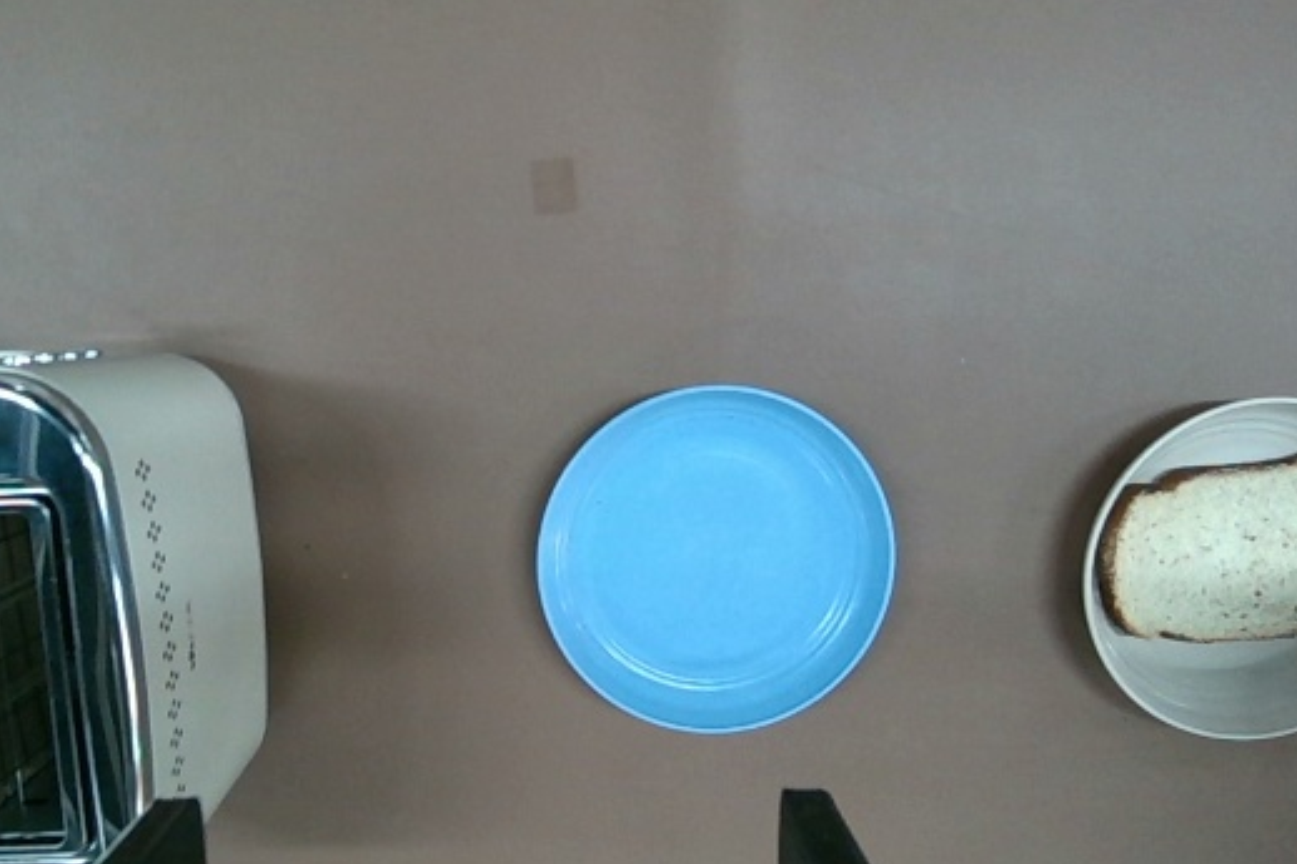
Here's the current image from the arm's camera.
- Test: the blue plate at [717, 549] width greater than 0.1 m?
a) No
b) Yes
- b) Yes
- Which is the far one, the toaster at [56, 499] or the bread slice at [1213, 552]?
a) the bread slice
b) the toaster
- a) the bread slice
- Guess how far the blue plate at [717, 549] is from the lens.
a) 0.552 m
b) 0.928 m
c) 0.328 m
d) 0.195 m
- a) 0.552 m
